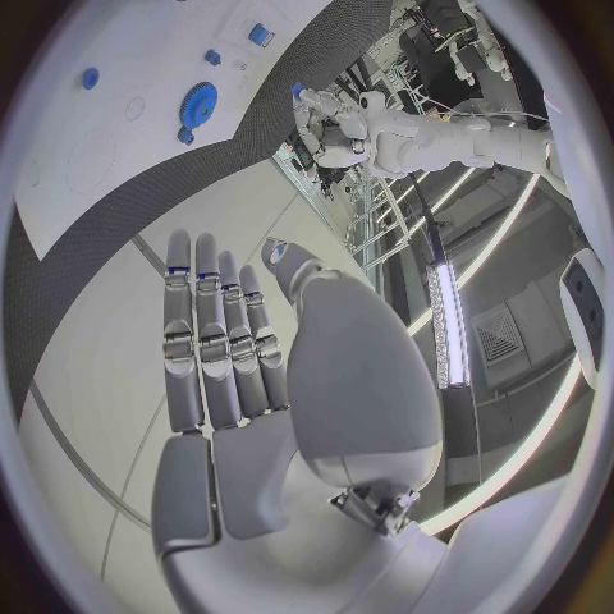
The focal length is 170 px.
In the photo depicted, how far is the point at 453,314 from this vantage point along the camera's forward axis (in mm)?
472

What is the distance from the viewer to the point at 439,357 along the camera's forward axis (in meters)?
0.472

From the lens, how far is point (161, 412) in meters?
0.828
